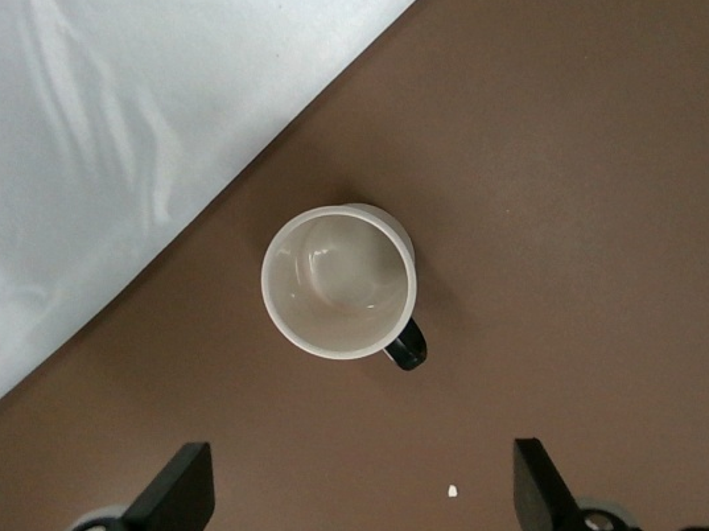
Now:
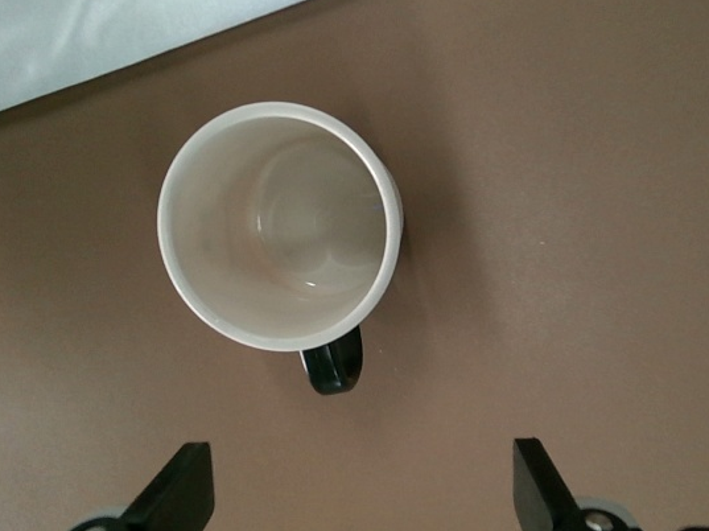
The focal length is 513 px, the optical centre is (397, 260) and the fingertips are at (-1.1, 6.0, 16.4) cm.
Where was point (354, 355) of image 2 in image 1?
[418, 337]
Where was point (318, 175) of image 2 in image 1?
[342, 236]
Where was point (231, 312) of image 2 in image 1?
[332, 344]
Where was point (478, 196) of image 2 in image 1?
[451, 199]
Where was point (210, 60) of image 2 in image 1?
[240, 193]
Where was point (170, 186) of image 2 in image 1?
[266, 287]
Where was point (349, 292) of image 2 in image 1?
[396, 300]
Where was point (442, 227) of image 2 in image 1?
[438, 230]
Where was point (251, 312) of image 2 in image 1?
[343, 339]
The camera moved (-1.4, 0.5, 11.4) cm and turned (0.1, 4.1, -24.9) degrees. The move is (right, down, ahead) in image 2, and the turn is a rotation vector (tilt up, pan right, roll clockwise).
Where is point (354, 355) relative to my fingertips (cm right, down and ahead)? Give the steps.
Match in image 1: (418, 337)
Lens distortion: small
With the camera's turn undone = (418, 337) rotated by (-0.1, -4.1, 24.9) degrees = (348, 332)
Disparity in y = 332 - 355 = -23 px
Pixels from centre = 332 - 260 = 72 px
Depth = (focal length * move down - pixels from centre * move ahead) / disparity = (513 * 0.5 - 72 * 11.4) / (-23) = (256.5 - 820.8) / (-23) = -564.3 / (-23) = 24.5 cm
Right of the camera = (x - centre x) * depth / focal length = (354 - 397) * 24.5 / 513 = -2.1 cm
Down from the camera = (y - centre y) * depth / focal length = (355 - 260) * 24.5 / 513 = 4.5 cm
Offset = (right, down, depth) - fingertips = (-2.1, 4.5, 24.5) - (-1.1, 6.0, 16.4) = (-1.0, -1.5, 8.1) cm
If I closed now, would that point be between the fingertips? no
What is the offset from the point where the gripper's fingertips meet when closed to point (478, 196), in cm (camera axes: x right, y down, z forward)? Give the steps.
Match in image 1: (451, 199)
Lens distortion: small
With the camera's turn undone = (451, 199) rotated by (-0.1, -4.1, 24.9) degrees = (436, 221)
Disparity in x = 436 - 478 = -42 px
Pixels from centre = 436 - 397 = 39 px
Depth = (focal length * move right - pixels from centre * move ahead) / disparity = (513 * (-1.4) - 39 * 11.4) / (-42) = (-718.2 - 444.6) / (-42) = -1162.8 / (-42) = 27.7 cm
Right of the camera = (x - centre x) * depth / focal length = (478 - 397) * 27.7 / 513 = 4.4 cm
Down from the camera = (y - centre y) * depth / focal length = (196 - 260) * 27.7 / 513 = -3.5 cm
Offset = (right, down, depth) - fingertips = (4.4, -3.5, 27.7) - (-1.1, 6.0, 16.4) = (5.5, -9.5, 11.3) cm
If I closed now, would that point be between the fingertips? no
